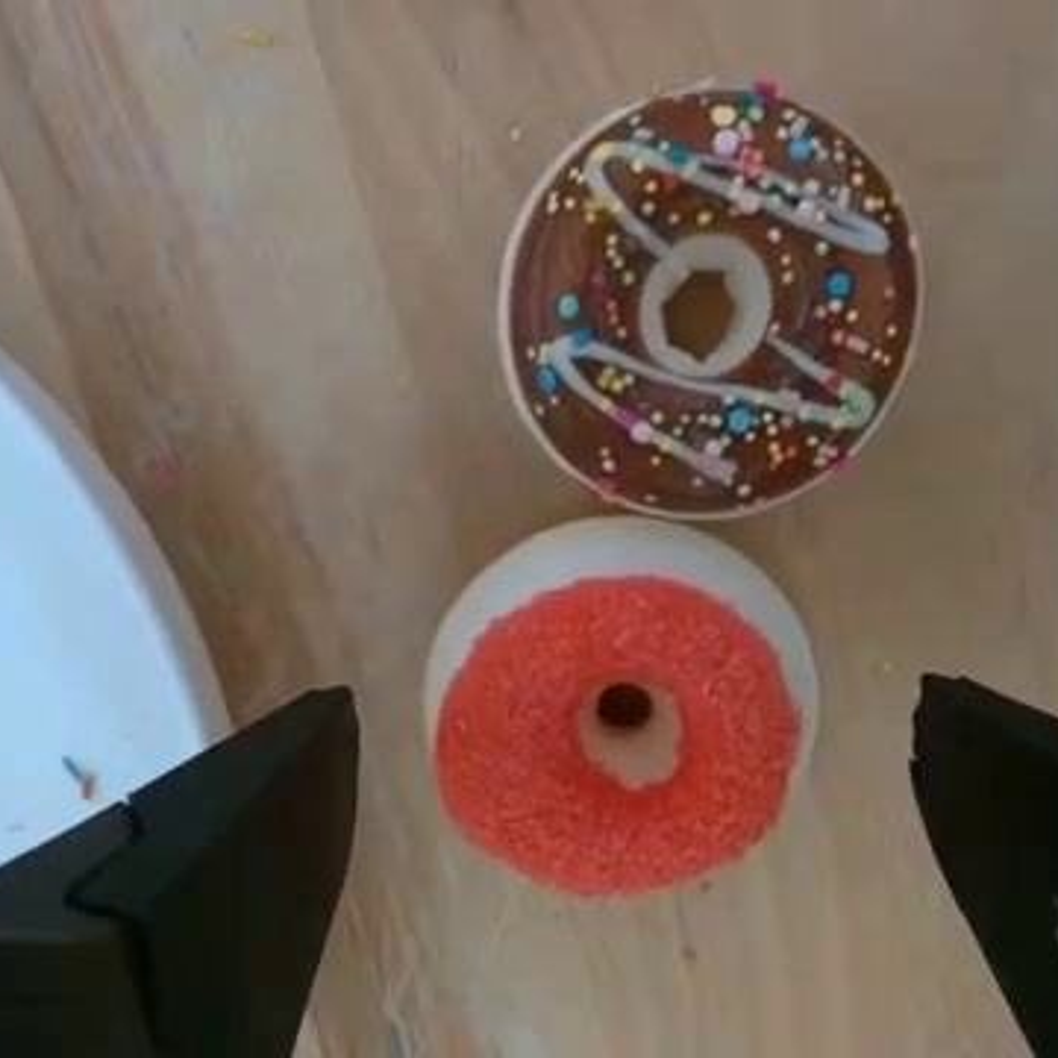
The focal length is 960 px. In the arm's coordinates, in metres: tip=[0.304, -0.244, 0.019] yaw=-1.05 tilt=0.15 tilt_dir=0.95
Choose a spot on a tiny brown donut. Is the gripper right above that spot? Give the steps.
Tiny brown donut: pixel (712, 289)
Where the gripper would land: (627, 695)
Error right in the picture: about 0.009 m
Error up in the picture: about 0.046 m
Picture right, in the arm's axes = (cos(yaw), sin(yaw)) = (cos(-1.05), sin(-1.05)) = (0.498, -0.867)
Picture up, in the arm's axes = (-sin(yaw), cos(yaw)) = (0.867, 0.498)
Move = error right * picture right + error up * picture up = 0.009 * (0.498, -0.867) + 0.046 * (0.867, 0.498) = (0.044, 0.015) m
Goal = tip + move = (0.304, -0.244) + (0.044, 0.015) = (0.348, -0.229) m
Length of the move = sqrt(0.044^2 + 0.015^2) = 0.046 m
Lined up (within 0.02 m)? 0.046 >= 0.02, so no
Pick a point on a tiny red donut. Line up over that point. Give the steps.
Tiny red donut: pixel (601, 839)
Where the gripper would land: (627, 695)
Error right in the picture: about -0.002 m
Error up in the picture: about -0.018 m
Picture right, in the arm's axes = (cos(yaw), sin(yaw)) = (cos(-1.05), sin(-1.05)) = (0.498, -0.867)
Picture up, in the arm's axes = (-sin(yaw), cos(yaw)) = (0.867, 0.498)
Move = error right * picture right + error up * picture up = -0.002 * (0.498, -0.867) + (-0.018) * (0.867, 0.498) = (-0.017, -0.007) m
Goal = tip + move = (0.304, -0.244) + (-0.017, -0.007) = (0.287, -0.251) m
Length of the move = sqrt((-0.017)^2 + (-0.007)^2) = 0.018 m
Already lined up (within 0.02 m)? 0.018 < 0.02, so yes
